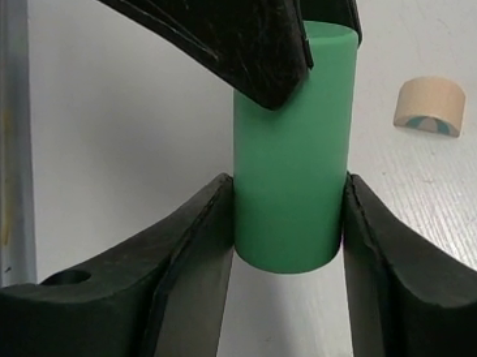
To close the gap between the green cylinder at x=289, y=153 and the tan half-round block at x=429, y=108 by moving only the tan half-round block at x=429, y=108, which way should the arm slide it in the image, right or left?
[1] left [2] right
1

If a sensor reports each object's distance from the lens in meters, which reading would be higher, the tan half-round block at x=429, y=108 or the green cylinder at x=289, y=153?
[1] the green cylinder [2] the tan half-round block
2

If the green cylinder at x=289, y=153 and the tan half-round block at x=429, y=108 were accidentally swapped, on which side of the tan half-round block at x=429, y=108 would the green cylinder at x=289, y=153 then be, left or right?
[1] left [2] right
2

